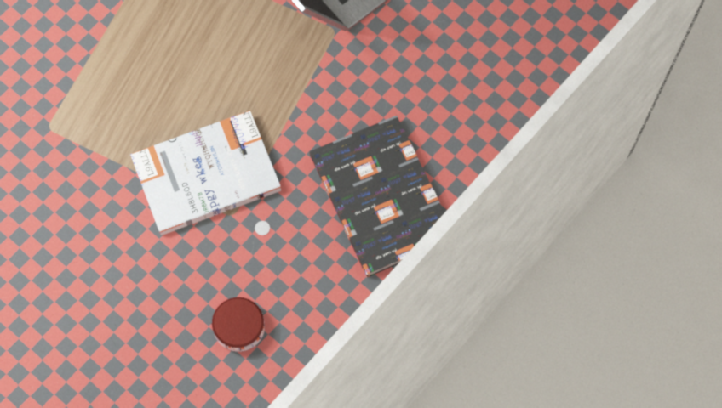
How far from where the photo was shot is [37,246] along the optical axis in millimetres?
2520

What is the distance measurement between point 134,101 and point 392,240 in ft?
1.687

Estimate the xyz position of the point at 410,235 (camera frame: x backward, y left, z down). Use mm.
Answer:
(-2503, -83, 52)

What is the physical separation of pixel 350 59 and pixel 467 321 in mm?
675

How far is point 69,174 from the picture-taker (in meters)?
2.561

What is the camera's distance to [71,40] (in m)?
2.641

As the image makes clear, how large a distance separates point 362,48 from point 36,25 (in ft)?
1.890

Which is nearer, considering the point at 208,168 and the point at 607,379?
the point at 208,168

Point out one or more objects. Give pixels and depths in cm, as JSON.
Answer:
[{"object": "book", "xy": [378, 193], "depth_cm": 252.7}]

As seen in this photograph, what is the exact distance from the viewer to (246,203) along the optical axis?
2.542m

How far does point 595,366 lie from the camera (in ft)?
10.622

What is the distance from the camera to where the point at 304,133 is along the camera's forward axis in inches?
101.73

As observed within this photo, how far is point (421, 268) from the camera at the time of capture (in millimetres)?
2154

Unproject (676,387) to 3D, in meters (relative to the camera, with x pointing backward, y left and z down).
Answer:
(-3.223, -0.676, 0.393)

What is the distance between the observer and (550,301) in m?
3.285

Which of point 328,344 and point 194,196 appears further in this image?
point 194,196

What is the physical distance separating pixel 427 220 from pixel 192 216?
392mm
